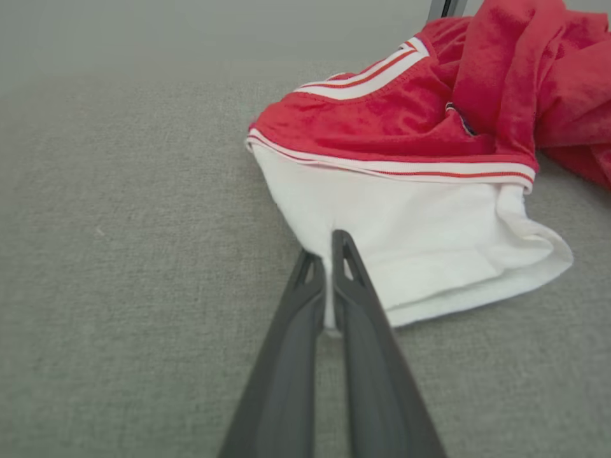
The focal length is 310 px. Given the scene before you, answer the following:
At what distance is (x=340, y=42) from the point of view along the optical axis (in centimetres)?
59.6

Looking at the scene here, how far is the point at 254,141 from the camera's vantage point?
0.605 ft

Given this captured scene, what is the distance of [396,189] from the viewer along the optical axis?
16.3cm

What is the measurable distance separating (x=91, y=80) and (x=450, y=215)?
1.131ft

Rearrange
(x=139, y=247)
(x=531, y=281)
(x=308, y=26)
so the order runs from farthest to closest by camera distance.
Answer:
1. (x=308, y=26)
2. (x=139, y=247)
3. (x=531, y=281)

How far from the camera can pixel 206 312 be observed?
144 mm

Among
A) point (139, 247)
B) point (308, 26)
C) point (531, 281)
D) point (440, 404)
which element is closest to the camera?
point (440, 404)

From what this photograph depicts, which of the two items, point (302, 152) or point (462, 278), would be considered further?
point (302, 152)

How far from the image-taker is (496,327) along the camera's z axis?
131mm

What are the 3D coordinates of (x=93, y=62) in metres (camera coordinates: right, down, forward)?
(-0.404, -0.319, 0.605)

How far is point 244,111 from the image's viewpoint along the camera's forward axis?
24.5 cm

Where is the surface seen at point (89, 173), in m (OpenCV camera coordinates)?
(-0.137, -0.036, 0.207)

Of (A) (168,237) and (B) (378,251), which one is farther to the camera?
(A) (168,237)

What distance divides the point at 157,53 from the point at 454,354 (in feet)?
2.270

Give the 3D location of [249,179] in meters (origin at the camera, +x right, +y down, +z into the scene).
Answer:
(-0.034, -0.030, 0.193)

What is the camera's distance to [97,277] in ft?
0.518

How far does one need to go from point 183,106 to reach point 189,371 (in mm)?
206

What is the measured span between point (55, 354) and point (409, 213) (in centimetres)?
17.0

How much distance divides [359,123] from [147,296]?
156 millimetres

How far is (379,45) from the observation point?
0.597 metres

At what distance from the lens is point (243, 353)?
13.2cm

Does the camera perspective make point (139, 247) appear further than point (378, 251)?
Yes
